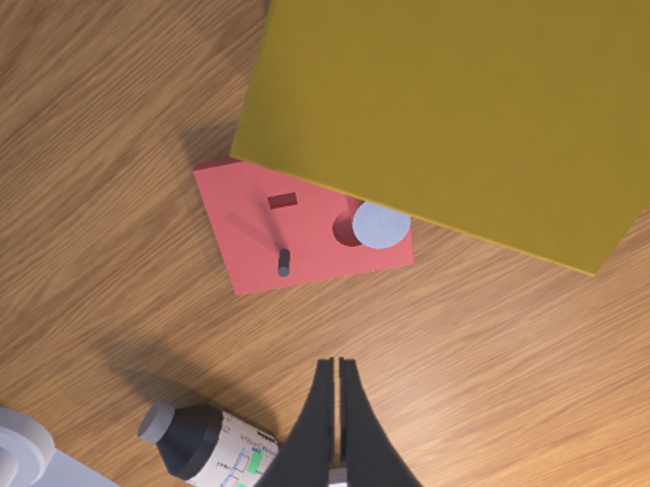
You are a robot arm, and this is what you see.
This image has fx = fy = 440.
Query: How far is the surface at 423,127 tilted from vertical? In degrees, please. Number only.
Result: 90
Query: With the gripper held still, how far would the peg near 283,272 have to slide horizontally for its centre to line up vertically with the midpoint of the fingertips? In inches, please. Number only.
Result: 3
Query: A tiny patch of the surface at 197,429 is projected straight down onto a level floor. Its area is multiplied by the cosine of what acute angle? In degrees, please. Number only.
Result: 71
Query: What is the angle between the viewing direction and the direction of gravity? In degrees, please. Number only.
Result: 28
